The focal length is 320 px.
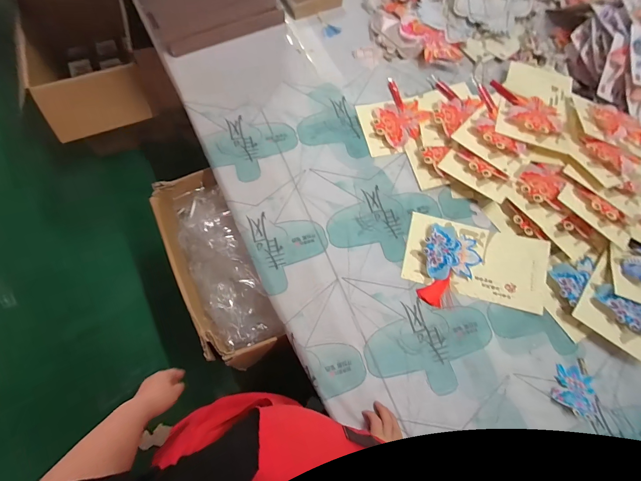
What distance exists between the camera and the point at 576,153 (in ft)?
2.463

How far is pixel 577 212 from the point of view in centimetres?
71.2

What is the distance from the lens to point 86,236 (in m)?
1.429

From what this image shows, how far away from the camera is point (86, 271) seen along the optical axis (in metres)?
1.411

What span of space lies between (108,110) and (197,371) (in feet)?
3.689

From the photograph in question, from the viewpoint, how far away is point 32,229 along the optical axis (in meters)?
1.357

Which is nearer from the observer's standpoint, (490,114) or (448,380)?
(448,380)

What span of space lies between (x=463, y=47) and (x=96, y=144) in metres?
1.537

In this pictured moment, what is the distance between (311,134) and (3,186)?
54.67 inches

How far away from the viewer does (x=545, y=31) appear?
1.014 meters

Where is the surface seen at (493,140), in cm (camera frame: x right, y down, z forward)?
(42.3, -24.4, 77.3)

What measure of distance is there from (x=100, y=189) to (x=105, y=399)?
0.915m

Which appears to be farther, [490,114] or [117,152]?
[117,152]

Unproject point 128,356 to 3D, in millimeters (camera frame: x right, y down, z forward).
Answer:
(-827, 500, 1357)

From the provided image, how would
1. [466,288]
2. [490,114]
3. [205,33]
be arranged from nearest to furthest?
[466,288], [490,114], [205,33]

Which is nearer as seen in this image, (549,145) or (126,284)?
(549,145)

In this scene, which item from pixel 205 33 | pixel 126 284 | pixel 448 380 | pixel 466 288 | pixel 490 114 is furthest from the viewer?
pixel 126 284

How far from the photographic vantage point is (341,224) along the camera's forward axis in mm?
769

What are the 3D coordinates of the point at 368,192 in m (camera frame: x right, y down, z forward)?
(0.123, -0.121, 0.804)

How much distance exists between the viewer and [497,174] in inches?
29.82

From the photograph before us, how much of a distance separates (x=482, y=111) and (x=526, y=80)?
0.241m

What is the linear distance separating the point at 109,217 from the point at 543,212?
1.667m

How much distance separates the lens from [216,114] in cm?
85.7
